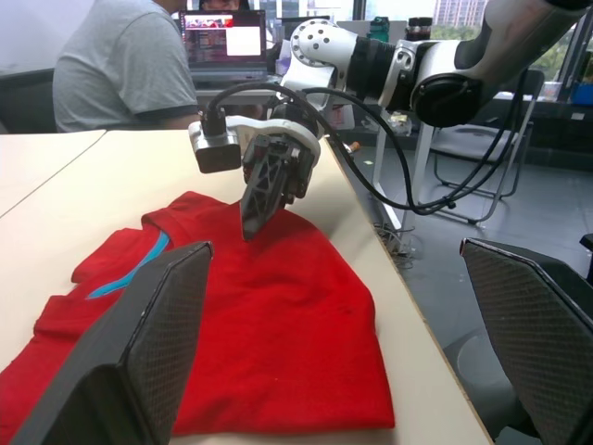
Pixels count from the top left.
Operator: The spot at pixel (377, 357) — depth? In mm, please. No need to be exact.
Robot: 217 mm.
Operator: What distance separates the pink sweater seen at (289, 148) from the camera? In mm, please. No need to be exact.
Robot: No pink sweater in this image.
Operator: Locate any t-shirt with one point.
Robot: (279, 344)
